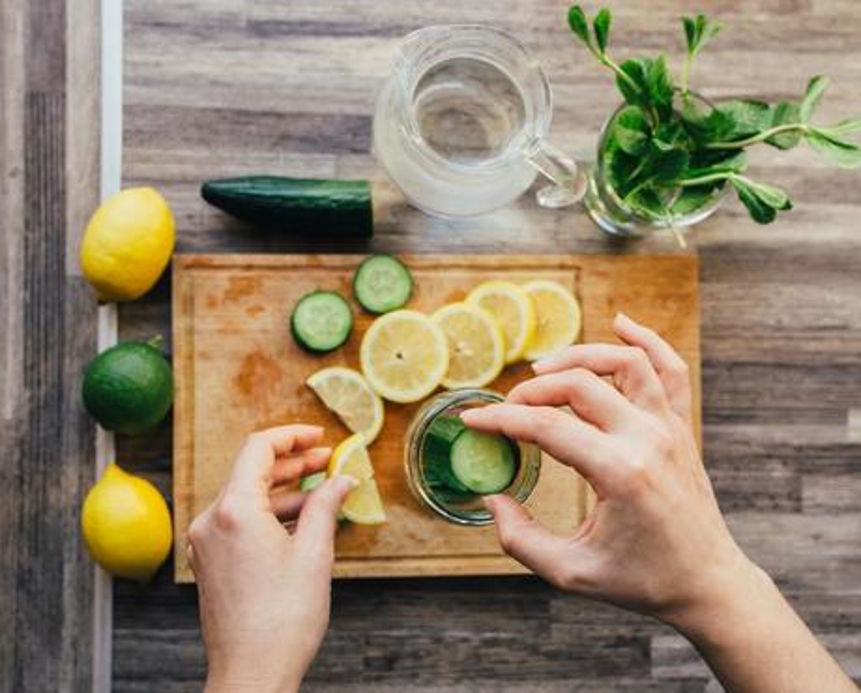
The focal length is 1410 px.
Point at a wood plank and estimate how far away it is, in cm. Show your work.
Position in the image: (276, 371)
Edge pixels: (175, 409), (695, 353)
Size in pixels = sqrt((695 - 175)**2 + (409 - 353)**2) = 523 px
True size ~ 34.5 cm
Distance = focal length * true size / size in pixels = 1410 * 34.5 / 523 = 93.0 cm
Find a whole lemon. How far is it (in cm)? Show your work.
Position in the image: (126, 525)
Edge pixels: (109, 465), (145, 581)
Size in pixels = sqrt((145 - 109)**2 + (581 - 465)**2) = 121 px
True size ~ 7.7 cm
Distance = focal length * true size / size in pixels = 1410 * 7.7 / 121 = 89.7 cm
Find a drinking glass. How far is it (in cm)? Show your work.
Position in the image: (452, 499)
Edge pixels: (420, 409), (493, 519)
Size in pixels = sqrt((493 - 420)**2 + (519 - 409)**2) = 132 px
True size ~ 8.1 cm
Distance = focal length * true size / size in pixels = 1410 * 8.1 / 132 = 86.5 cm
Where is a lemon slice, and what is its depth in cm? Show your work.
Position in the image: (405, 356)
Edge pixels: (401, 311), (407, 401)
Size in pixels = sqrt((407 - 401)**2 + (401 - 311)**2) = 90 px
True size ~ 5.9 cm
Distance = focal length * true size / size in pixels = 1410 * 5.9 / 90 = 92.4 cm
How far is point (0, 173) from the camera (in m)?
0.936
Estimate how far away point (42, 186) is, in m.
0.937
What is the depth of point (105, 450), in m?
0.933
